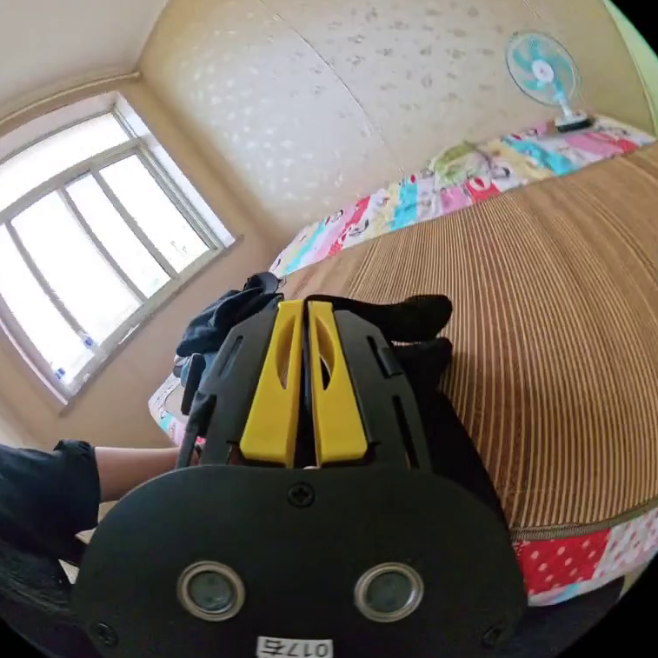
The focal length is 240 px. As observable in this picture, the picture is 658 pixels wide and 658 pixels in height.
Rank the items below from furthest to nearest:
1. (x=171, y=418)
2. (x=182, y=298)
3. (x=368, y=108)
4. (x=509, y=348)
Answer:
(x=182, y=298) > (x=368, y=108) > (x=171, y=418) > (x=509, y=348)

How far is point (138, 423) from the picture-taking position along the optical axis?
1180mm

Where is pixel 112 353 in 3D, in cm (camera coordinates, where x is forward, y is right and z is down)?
(112.7, -132.9, 18.3)

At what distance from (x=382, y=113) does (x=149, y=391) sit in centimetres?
221.9

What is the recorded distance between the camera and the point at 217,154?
1.564 meters

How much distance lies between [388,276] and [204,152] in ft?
6.818

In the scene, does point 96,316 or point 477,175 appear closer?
point 477,175

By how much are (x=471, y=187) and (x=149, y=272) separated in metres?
2.028

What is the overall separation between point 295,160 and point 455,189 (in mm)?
1163

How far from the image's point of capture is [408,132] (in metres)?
1.068

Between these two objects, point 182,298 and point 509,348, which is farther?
point 182,298

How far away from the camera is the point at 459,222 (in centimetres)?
60.7

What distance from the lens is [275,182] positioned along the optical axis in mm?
1625

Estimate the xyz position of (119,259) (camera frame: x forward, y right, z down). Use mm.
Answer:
(1296, -1514, -483)

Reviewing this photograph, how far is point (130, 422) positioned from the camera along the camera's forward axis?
1144mm

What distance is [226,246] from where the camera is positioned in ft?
6.028

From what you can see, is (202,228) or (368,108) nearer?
(368,108)

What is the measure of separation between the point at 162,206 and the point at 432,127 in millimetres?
2084

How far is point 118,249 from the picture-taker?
4.235 feet

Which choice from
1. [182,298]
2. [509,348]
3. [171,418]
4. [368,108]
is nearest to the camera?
[509,348]

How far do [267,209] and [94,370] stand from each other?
5.798 ft

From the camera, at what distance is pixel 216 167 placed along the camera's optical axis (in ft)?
5.457

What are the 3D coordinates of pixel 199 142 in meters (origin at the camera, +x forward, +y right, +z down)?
(1.508, -1.085, -1.610)
